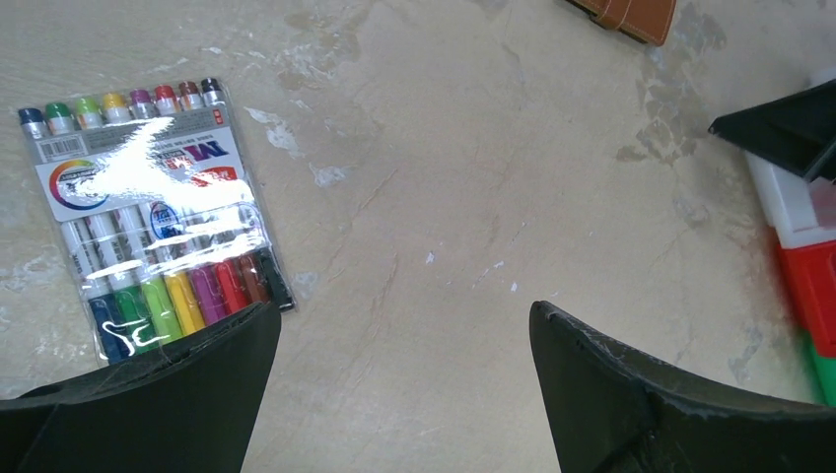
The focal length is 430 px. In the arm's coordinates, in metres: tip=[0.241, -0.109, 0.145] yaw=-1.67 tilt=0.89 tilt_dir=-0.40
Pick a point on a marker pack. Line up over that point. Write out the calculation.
Marker pack: pixel (146, 181)
Spot straight below the gripper: (339, 280)
Offset right in the picture ≈ -0.105 m
Offset up in the picture ≈ 0.057 m
Picture right, in the arm's axes = (cos(yaw), sin(yaw)) = (cos(-1.67), sin(-1.67)) = (-0.099, -0.995)
Picture up, in the arm's axes = (-sin(yaw), cos(yaw)) = (0.995, -0.099)
Move = offset right × picture right + offset up × picture up = -0.105 × (-0.099, -0.995) + 0.057 × (0.995, -0.099) = (0.067, 0.099) m
Target = tip + move = (0.241, -0.109) + (0.067, 0.099) = (0.308, -0.010) m
Distance to move = √(0.067² + 0.099²) = 0.120 m
Lined up before moving (within 0.02 m)? 0.120 ≥ 0.02, so no
